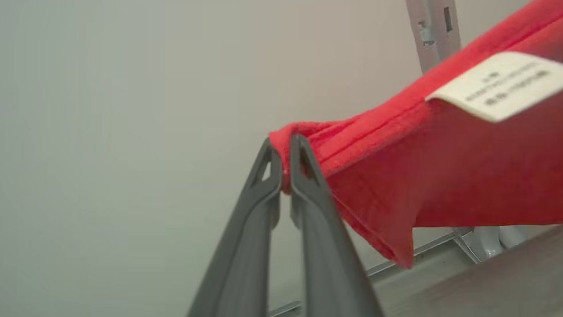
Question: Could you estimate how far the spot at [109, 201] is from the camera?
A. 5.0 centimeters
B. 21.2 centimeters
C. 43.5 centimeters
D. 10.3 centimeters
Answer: C. 43.5 centimeters

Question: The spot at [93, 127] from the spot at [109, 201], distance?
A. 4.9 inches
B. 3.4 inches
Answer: A. 4.9 inches

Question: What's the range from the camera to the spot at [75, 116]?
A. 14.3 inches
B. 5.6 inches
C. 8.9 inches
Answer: A. 14.3 inches

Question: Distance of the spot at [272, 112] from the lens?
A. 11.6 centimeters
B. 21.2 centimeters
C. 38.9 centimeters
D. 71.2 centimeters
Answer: C. 38.9 centimeters

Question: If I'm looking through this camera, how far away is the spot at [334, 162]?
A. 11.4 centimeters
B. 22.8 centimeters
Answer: A. 11.4 centimeters

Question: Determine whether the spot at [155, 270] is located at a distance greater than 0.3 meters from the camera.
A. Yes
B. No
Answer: A. Yes

